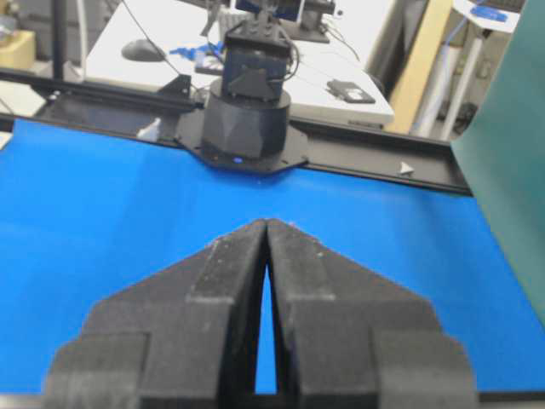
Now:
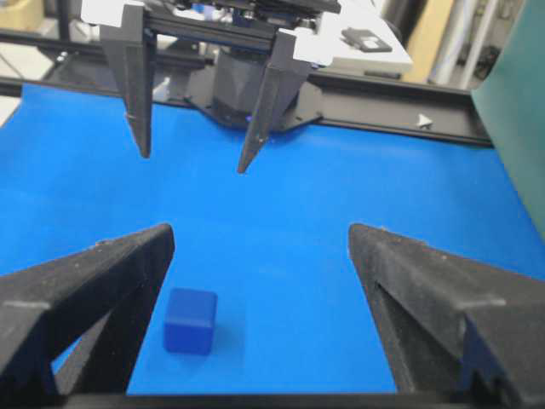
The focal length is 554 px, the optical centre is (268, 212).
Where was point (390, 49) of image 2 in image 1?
[373, 101]
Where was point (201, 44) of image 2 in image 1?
[191, 89]
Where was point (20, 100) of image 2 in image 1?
[11, 135]
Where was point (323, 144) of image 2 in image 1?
[308, 187]
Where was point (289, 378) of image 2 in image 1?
out of view
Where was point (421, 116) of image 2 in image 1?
[402, 164]
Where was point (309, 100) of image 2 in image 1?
[295, 145]
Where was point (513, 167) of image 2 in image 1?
[491, 215]
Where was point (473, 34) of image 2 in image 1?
[453, 92]
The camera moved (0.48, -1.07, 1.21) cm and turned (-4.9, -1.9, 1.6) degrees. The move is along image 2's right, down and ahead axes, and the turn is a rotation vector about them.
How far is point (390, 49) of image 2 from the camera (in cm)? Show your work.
In image 1: (373, 101)
Lens distortion: small
Corrected for the turn = (373, 101) rotated by (4.9, 1.9, -1.6) degrees = (391, 47)
Parallax in y = 47 - 49 = -2 px, too small to triangulate
Estimated depth ≈ 121.1 cm
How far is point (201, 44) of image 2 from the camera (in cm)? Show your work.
In image 1: (191, 89)
Lens distortion: small
Corrected for the turn = (191, 89) rotated by (4.9, 1.9, -1.6) degrees = (204, 41)
Parallax in x = 204 - 201 = 3 px, too small to triangulate
Estimated depth ≈ 95.5 cm
